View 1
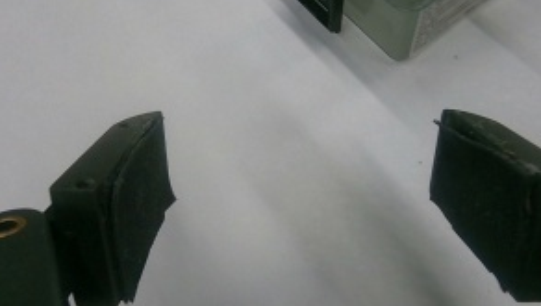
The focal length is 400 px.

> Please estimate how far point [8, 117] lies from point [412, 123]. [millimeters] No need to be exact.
165
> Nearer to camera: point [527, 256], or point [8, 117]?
point [527, 256]
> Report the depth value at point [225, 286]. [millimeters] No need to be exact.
130
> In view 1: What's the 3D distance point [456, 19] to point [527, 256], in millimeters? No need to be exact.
100
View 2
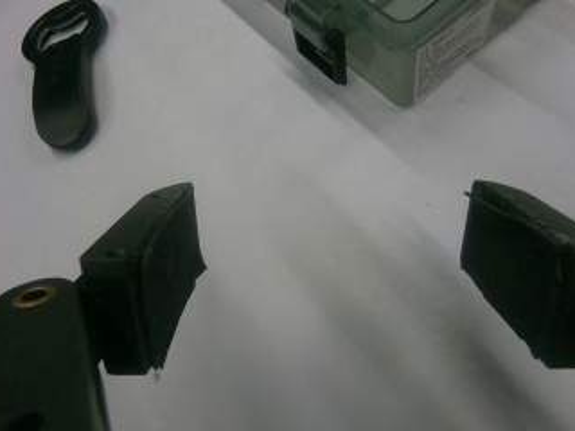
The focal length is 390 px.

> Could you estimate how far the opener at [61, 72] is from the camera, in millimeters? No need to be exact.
184
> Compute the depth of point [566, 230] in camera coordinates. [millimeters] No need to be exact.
69
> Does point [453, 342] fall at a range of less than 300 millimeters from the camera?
Yes.
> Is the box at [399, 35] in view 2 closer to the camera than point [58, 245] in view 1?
No.
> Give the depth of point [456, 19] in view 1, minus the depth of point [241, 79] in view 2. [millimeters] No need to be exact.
-27
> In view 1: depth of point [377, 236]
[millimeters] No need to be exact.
127
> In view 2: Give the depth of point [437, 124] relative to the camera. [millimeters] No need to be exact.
139
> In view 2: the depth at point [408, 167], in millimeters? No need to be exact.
136
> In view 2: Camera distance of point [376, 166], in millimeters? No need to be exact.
139
